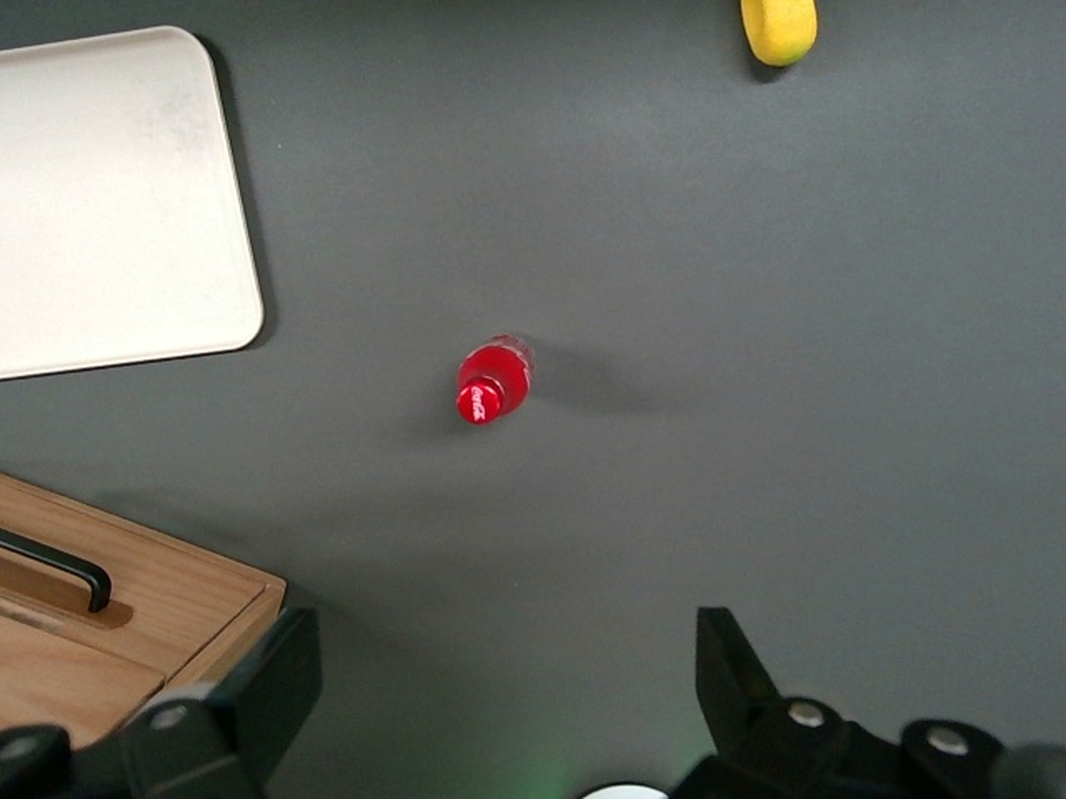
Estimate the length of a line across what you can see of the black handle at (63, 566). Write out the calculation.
True span ≈ 9.5 cm
Edges: (16, 532), (110, 600)
Span in pixels = √((110 − 16)² + (600 − 532)²) = 116 px
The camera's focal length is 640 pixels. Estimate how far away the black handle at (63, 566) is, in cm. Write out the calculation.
Distance = focal length × true span / span in pixels = 640 × 9.5 / 116 = 52.4 cm
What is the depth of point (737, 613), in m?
0.620
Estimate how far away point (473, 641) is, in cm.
63.7
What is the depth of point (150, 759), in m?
0.086
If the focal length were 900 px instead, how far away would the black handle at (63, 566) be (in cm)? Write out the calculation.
Distance = focal length × true span / span in pixels = 900 × 9.5 / 116 = 73.7 cm
